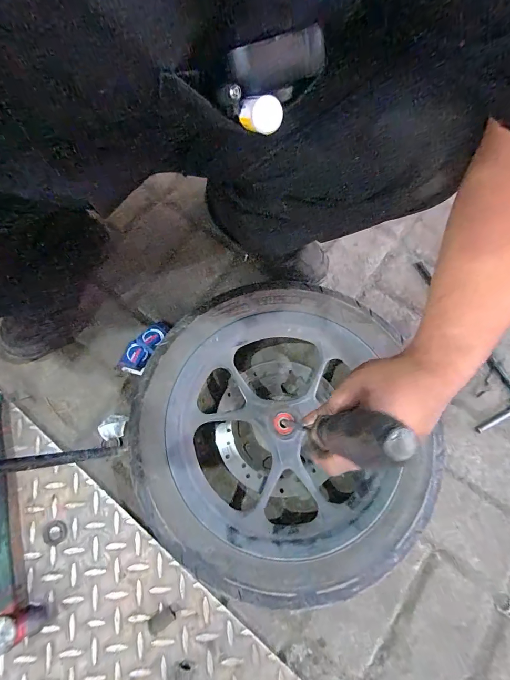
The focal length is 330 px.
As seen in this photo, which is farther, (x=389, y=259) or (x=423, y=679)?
(x=389, y=259)

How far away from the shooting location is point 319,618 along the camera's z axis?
1.494 ft

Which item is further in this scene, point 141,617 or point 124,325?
point 124,325

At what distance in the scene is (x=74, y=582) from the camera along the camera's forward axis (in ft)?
1.543

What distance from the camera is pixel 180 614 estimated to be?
45.9 centimetres

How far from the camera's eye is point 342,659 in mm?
455

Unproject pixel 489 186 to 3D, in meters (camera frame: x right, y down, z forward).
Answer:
(0.169, -0.111, 0.239)

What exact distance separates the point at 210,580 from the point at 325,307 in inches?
15.30

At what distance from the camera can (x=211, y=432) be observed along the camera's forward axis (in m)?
0.549

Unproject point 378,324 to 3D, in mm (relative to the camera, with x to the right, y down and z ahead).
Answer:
(183, -23, 491)

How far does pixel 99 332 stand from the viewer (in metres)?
0.608

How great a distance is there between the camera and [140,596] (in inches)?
18.26

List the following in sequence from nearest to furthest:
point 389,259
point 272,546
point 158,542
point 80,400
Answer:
1. point 272,546
2. point 158,542
3. point 80,400
4. point 389,259

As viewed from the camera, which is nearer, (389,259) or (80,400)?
(80,400)

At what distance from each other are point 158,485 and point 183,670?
251 millimetres

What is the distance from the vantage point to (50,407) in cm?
55.8

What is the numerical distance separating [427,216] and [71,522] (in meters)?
0.824

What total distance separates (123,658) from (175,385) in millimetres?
367

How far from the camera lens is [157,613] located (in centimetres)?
45.5

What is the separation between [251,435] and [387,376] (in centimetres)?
32.3

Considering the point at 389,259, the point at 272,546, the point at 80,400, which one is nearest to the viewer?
the point at 272,546

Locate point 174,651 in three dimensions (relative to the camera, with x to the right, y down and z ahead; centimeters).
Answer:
(-10.8, 42.0, 44.5)

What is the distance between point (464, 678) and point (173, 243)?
31.88 inches
